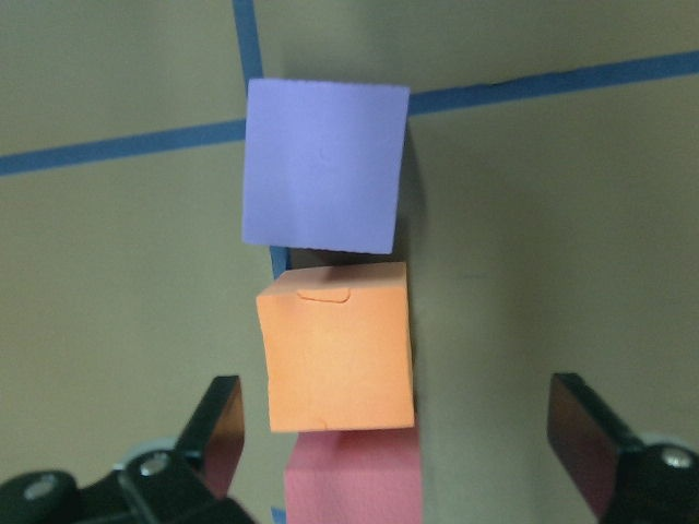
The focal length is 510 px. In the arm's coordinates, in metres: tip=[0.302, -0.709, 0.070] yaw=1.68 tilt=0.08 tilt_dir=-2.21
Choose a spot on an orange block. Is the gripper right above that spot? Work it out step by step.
Orange block: pixel (333, 322)
Where the gripper would land: (396, 347)
Error right in the image ≈ -0.024 m
Error up in the image ≈ 0.010 m
Image right, in the arm's axes = (cos(yaw), sin(yaw)) = (cos(1.68), sin(1.68)) = (-0.109, 0.994)
Image up, in the arm's axes = (-sin(yaw), cos(yaw)) = (-0.994, -0.109)
Move = error right · image right + error up · image up = -0.024 · (-0.109, 0.994) + 0.010 · (-0.994, -0.109) = (-0.007, -0.025) m
Target = tip + move = (0.302, -0.709) + (-0.007, -0.025) = (0.295, -0.734) m
Distance to move = √((-0.007)² + (-0.025)²) = 0.026 m
Lined up (within 0.02 m)? 0.026 ≥ 0.02, so no
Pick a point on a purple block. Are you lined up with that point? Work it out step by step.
Purple block: pixel (323, 141)
Where the gripper would land: (396, 347)
Error right in the image ≈ -0.025 m
Error up in the image ≈ 0.076 m
Image right, in the arm's axes = (cos(yaw), sin(yaw)) = (cos(1.68), sin(1.68)) = (-0.109, 0.994)
Image up, in the arm's axes = (-sin(yaw), cos(yaw)) = (-0.994, -0.109)
Move = error right · image right + error up · image up = -0.025 · (-0.109, 0.994) + 0.076 · (-0.994, -0.109) = (-0.073, -0.033) m
Target = tip + move = (0.302, -0.709) + (-0.073, -0.033) = (0.229, -0.742) m
Distance to move = √((-0.073)² + (-0.033)²) = 0.080 m
Lined up (within 0.02 m)? 0.080 ≥ 0.02, so no
